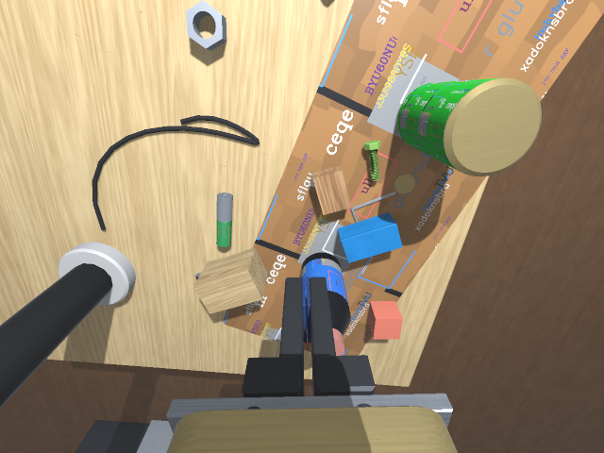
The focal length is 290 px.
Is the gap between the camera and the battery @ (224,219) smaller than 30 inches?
yes
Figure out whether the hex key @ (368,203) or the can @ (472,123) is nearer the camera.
the can
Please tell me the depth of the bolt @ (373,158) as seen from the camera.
12.5 inches
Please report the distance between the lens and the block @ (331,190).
12.7 inches
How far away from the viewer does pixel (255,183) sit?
13.5 inches
